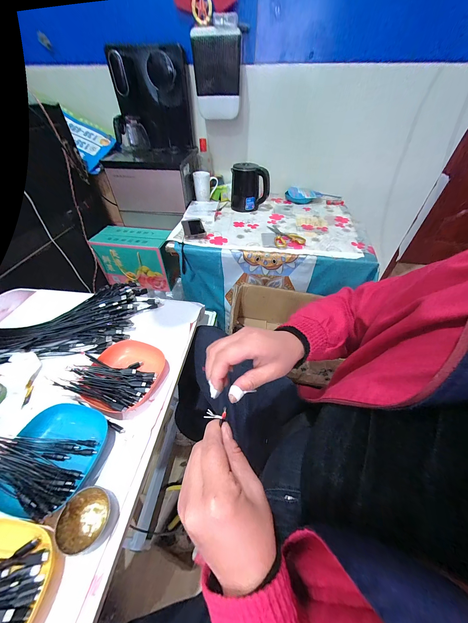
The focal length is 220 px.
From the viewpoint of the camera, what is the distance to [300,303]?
85.1cm

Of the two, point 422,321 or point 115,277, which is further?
point 115,277

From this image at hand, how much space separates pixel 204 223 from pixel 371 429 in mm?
869

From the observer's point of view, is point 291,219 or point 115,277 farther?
point 115,277

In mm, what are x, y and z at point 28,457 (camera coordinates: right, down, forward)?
(-307, 218, 328)

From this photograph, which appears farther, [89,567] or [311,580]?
[89,567]

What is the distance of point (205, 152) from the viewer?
99.5 cm

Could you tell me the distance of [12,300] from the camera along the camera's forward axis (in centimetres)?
61.2

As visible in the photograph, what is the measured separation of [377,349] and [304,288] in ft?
1.876

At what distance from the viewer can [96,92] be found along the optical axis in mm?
862

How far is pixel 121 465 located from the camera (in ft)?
1.105

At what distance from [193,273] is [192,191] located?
0.448 meters

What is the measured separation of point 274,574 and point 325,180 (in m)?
1.529

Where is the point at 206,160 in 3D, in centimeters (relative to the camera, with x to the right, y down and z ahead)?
(-12.7, -70.5, 102.4)

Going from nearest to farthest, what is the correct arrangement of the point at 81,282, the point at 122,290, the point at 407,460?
the point at 407,460
the point at 122,290
the point at 81,282

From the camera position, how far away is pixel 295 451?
1.141 feet

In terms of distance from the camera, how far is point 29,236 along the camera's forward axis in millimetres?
714

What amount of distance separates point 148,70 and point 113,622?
5.394ft

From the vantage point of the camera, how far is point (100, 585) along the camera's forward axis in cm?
25.5

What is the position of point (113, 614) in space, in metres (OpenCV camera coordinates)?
(-0.290, 0.733, 0.530)

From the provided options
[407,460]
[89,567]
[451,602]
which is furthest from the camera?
[89,567]

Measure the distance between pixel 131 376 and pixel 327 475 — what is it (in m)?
0.354

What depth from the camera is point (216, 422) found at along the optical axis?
227mm
